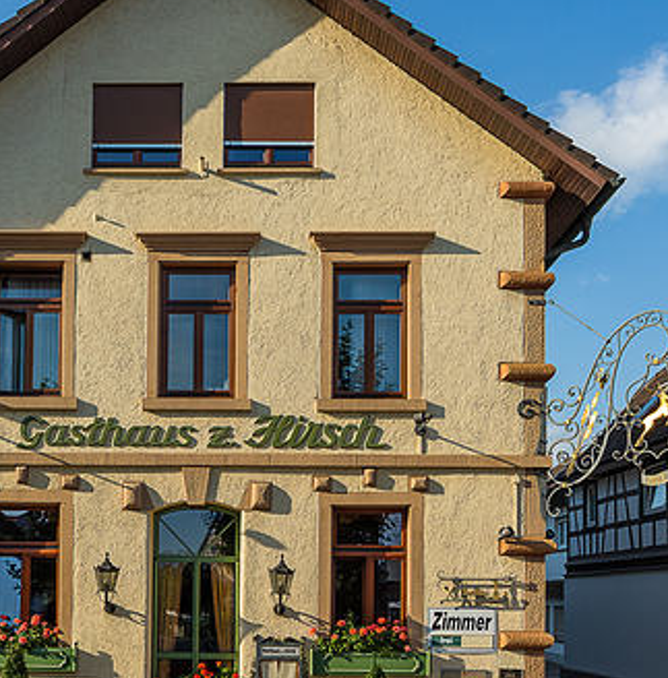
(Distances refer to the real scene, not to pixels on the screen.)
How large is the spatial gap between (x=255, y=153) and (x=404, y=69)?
224 cm

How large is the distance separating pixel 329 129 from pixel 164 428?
14.6 feet

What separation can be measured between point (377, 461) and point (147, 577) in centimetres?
324

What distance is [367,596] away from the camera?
16.0m

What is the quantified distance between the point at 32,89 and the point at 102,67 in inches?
38.7

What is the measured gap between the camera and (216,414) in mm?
15992

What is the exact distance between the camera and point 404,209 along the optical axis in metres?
16.4

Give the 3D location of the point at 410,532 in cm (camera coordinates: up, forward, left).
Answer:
(-242, 1594, -95)

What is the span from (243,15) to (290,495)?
635cm

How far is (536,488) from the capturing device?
16.1 meters

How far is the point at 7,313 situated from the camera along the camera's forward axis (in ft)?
53.4

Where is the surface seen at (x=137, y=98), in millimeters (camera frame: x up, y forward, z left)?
(3206, 16547, 2613)

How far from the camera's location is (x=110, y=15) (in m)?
16.6

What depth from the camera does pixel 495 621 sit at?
15796 millimetres

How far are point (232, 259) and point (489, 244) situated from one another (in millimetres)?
3311

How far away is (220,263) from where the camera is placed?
16287 millimetres

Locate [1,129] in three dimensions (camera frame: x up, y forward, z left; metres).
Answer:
(2.79, 16.38, 4.41)

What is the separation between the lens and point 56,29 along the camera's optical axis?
53.8 ft
